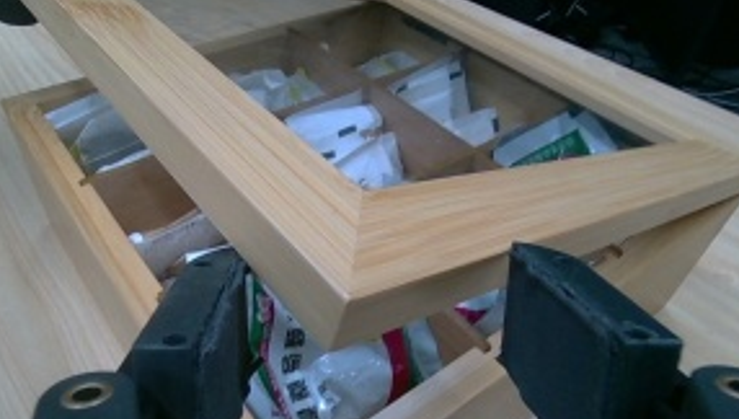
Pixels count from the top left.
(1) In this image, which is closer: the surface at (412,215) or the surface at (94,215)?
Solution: the surface at (412,215)
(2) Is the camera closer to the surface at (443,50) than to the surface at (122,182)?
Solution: no
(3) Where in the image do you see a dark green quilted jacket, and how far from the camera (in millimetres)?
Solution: not in this picture
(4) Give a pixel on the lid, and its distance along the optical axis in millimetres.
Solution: (301,195), 97 mm
